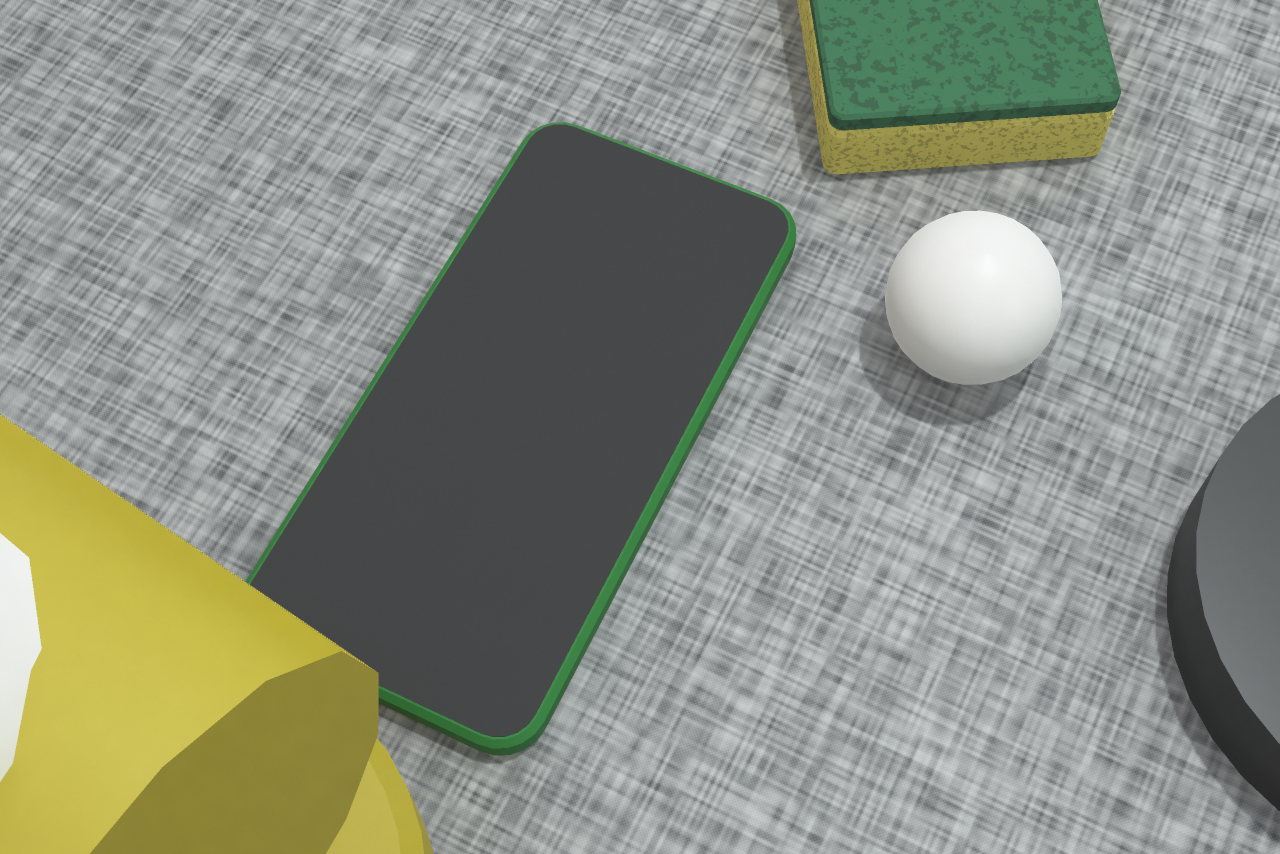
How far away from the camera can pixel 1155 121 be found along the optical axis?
44.4 centimetres

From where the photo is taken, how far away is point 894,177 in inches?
17.20

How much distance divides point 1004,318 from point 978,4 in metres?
0.097

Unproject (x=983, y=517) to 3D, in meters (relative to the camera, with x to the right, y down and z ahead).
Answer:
(0.078, 0.021, 0.393)

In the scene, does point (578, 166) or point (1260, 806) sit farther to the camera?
point (578, 166)

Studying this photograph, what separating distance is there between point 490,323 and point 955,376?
10.9cm

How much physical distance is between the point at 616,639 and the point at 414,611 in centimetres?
4.5

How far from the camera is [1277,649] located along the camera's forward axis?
0.352 meters

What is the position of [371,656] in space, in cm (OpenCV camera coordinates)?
(-5.8, 4.9, 37.0)

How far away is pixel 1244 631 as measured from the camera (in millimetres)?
354

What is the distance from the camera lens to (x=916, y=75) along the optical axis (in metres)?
0.420

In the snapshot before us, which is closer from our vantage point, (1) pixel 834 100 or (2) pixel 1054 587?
(2) pixel 1054 587

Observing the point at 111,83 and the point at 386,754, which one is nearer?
the point at 386,754

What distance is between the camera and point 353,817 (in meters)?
0.327

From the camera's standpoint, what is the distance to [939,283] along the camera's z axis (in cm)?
38.0

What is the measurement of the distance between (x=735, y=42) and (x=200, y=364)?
0.163m

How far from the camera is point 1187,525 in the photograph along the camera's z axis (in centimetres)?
37.8
